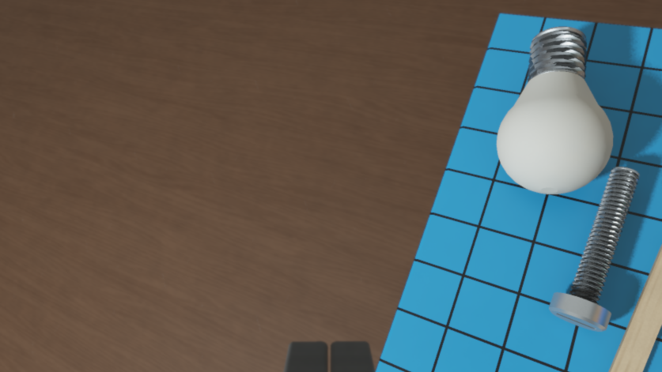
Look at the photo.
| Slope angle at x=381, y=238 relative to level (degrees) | 0° |
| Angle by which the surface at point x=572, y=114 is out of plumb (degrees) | 76° |
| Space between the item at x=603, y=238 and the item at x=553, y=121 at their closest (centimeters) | 0.5 centimetres |
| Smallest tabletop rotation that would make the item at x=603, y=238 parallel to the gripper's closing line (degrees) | 63° |
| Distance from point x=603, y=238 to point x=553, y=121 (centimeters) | 5.7 centimetres |
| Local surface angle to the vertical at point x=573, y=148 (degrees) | 54° |
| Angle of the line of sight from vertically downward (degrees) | 28° |
